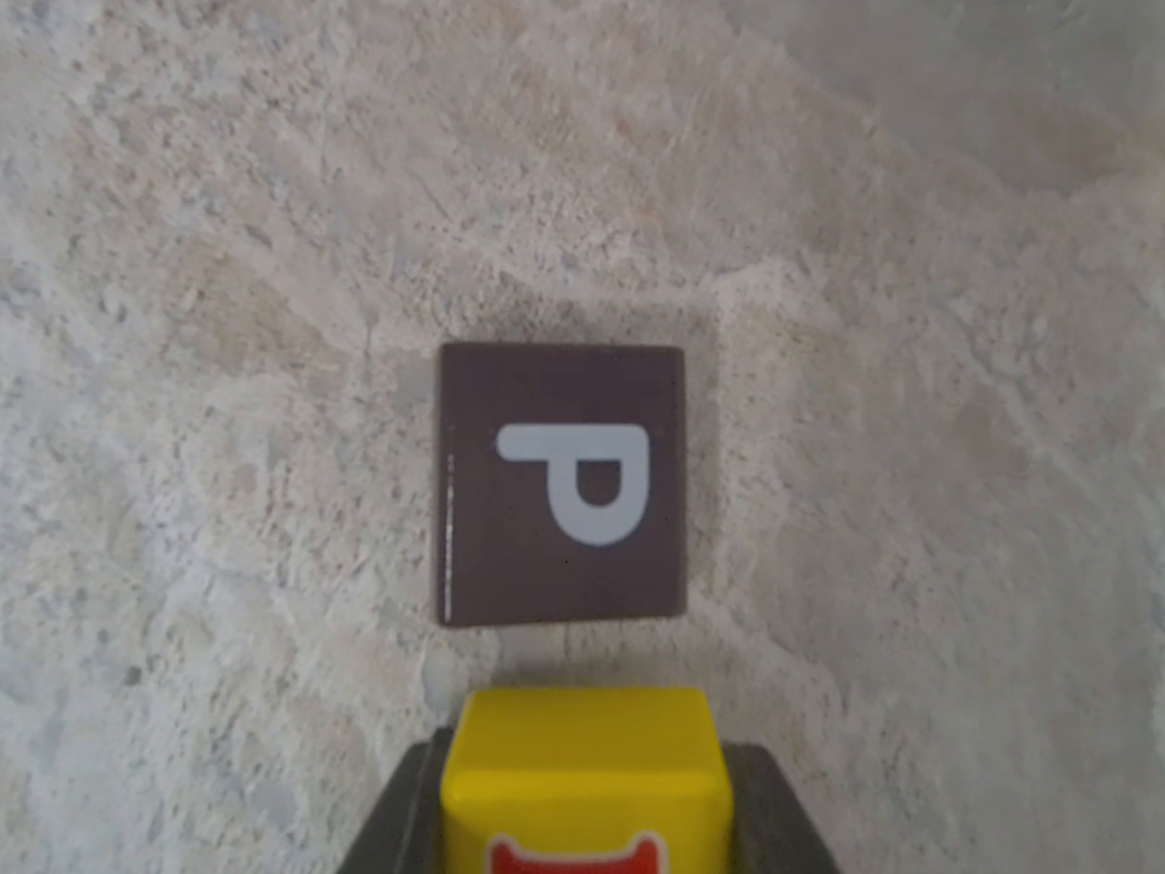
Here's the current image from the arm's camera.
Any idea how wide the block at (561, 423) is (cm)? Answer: 3.0
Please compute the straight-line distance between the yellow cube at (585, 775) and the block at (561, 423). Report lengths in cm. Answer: 3.6
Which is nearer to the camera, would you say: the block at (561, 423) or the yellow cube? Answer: yellow cube
